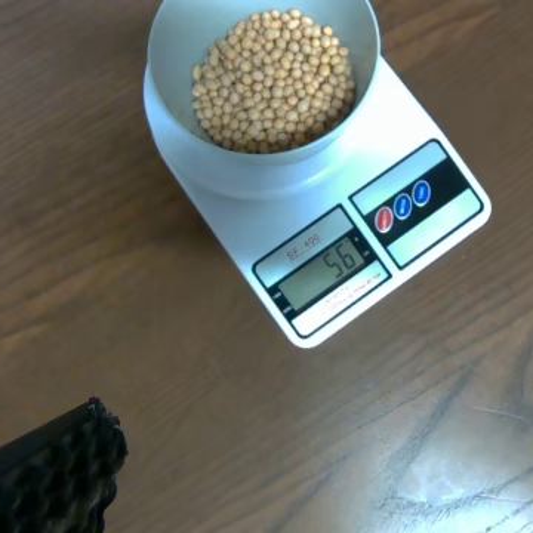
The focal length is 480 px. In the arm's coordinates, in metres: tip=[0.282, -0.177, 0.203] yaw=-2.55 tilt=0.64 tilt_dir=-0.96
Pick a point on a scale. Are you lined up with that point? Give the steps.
Scale: at (428, 132)
Going straight down, the gripper lands at: (337, 380)
Offset right in the picture ≈ 0.056 m
Offset up in the picture ≈ 0.154 m
Picture right, in the arm's axes = (cos(yaw), sin(yaw)) = (cos(-2.55), sin(-2.55)) = (-0.830, -0.558)
Picture up, in the arm's axes = (-sin(yaw), cos(yaw)) = (0.558, -0.830)
Move = offset right · picture right + offset up · picture up = 0.056 · (-0.830, -0.558) + 0.154 · (0.558, -0.830) = (0.039, -0.159) m
New position = tip + move = (0.282, -0.177) + (0.039, -0.159) = (0.321, -0.336) m
Length of the move = √(0.039² + (-0.159)²) = 0.164 m
Lined up (within 0.02 m)? 0.164 ≥ 0.02, so no
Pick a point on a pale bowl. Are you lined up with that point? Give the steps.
Pale bowl: at (173, 74)
Going straight down, the gripper lands at: (337, 380)
Offset right in the picture ≈ -0.090 m
Offset up in the picture ≈ 0.167 m
Picture right, in the arm's axes = (cos(yaw), sin(yaw)) = (cos(-2.55), sin(-2.55)) = (-0.830, -0.558)
Picture up, in the arm's axes = (-sin(yaw), cos(yaw)) = (0.558, -0.830)
Move = offset right · picture right + offset up · picture up = -0.090 · (-0.830, -0.558) + 0.167 · (0.558, -0.830) = (0.168, -0.088) m
New position = tip + move = (0.282, -0.177) + (0.168, -0.088) = (0.450, -0.265) m
Length of the move = √(0.168² + (-0.088)²) = 0.190 m
Lined up (within 0.02 m)? 0.190 ≥ 0.02, so no
